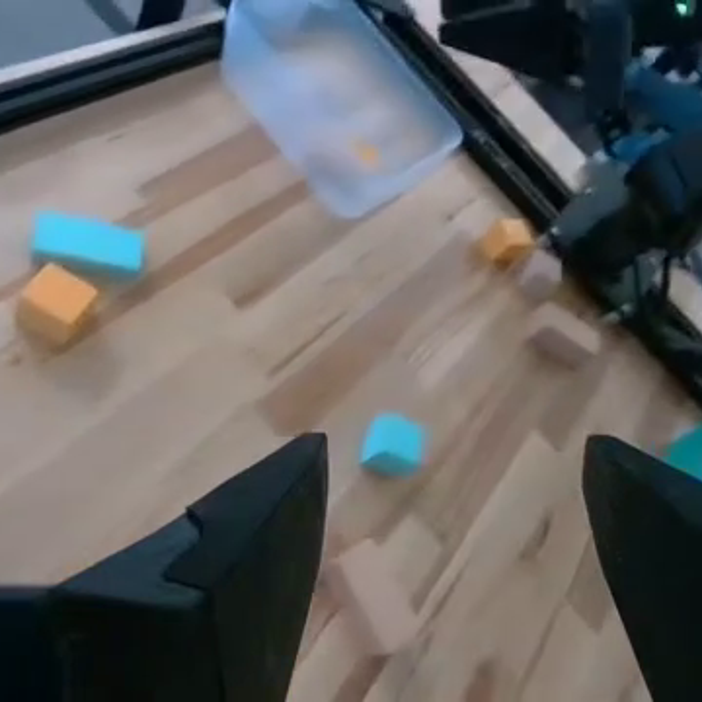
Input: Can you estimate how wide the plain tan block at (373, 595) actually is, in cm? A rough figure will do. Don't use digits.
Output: Four centimetres
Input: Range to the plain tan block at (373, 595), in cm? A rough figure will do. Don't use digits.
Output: Thirty-seven centimetres
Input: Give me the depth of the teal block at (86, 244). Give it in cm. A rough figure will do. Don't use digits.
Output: Thirty-nine centimetres
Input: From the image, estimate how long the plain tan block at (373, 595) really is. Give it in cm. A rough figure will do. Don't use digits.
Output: Six centimetres
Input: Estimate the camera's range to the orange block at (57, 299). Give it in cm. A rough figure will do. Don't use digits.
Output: Thirty-five centimetres
